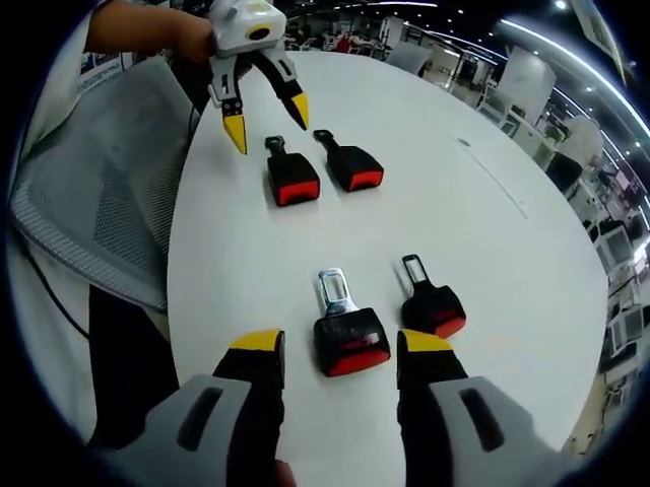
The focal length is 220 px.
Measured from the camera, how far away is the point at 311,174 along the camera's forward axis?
0.229 m

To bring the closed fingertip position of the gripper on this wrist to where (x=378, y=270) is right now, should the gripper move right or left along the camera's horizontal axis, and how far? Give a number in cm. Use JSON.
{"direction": "right", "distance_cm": 4.4}

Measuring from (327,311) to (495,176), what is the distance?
510mm

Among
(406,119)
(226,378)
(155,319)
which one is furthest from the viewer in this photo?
(406,119)

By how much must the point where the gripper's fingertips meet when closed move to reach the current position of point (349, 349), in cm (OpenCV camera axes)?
(1.0, 1.1, 1.0)

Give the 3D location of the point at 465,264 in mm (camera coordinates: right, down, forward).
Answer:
(171, 26, 232)

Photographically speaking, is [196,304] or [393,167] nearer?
[196,304]

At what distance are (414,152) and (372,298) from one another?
0.312 metres

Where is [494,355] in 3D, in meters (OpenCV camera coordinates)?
(0.185, 0.126, 0.164)

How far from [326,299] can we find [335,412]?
0.320 feet

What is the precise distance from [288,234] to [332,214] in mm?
57

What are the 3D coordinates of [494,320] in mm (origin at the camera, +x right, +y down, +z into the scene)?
(197, 92, 190)

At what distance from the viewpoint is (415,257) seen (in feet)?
0.698

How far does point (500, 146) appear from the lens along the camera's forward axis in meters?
0.557

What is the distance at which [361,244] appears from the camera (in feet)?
0.740

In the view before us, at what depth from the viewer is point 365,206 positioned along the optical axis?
0.260 meters

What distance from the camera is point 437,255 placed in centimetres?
23.3

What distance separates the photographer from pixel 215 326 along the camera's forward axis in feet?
0.504

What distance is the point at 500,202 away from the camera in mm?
347

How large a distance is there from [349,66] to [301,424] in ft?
3.824

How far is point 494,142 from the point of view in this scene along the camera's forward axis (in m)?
0.556

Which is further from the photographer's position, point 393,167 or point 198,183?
point 393,167

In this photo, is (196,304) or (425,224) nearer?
(196,304)

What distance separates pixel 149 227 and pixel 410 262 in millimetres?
303

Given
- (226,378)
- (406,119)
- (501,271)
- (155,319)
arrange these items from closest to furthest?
(226,378)
(155,319)
(501,271)
(406,119)

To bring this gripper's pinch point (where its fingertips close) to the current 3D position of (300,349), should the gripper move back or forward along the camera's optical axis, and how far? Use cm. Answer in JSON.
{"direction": "forward", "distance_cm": 3.0}

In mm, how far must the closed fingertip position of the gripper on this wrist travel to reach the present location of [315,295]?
64
